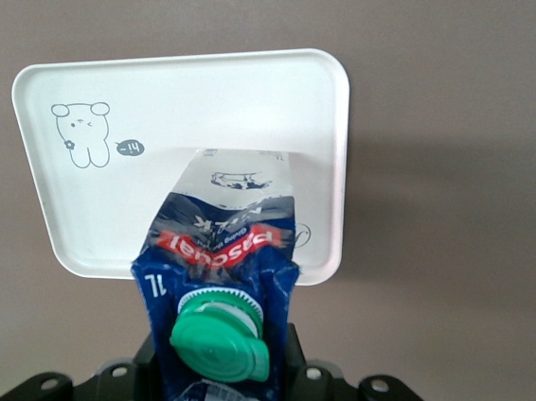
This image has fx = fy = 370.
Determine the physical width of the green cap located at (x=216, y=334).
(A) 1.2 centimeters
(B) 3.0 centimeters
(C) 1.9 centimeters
B

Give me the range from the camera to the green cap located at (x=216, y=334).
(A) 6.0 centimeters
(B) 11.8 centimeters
B

